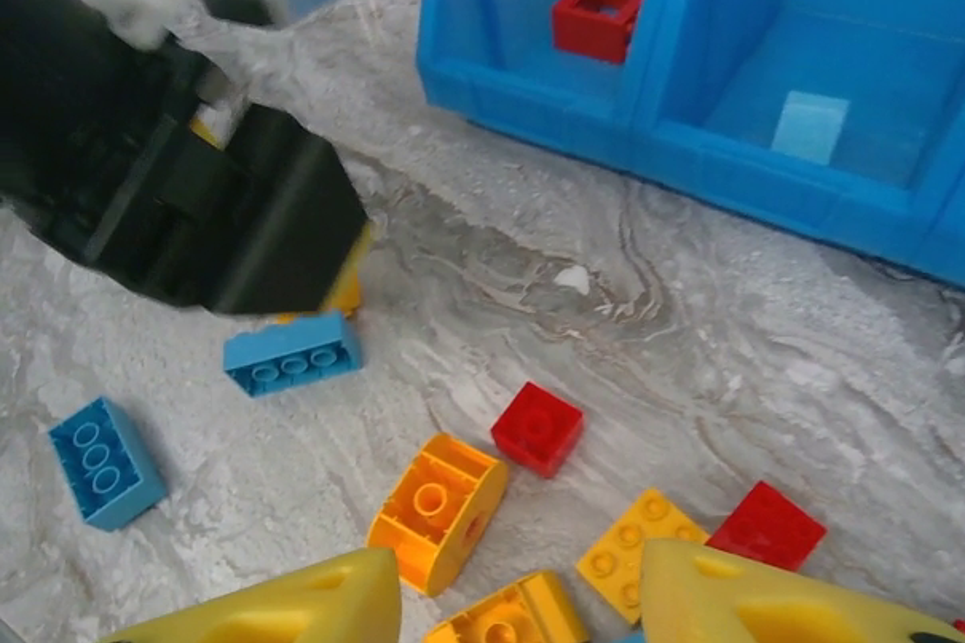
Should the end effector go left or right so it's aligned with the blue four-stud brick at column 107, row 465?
Left.
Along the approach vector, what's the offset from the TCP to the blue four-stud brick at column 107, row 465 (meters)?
0.180 meters.
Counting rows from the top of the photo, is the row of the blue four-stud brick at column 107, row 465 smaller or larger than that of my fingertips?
Smaller.
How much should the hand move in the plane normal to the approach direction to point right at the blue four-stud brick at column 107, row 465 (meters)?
Left: 0.200 meters, down: 0.115 meters.
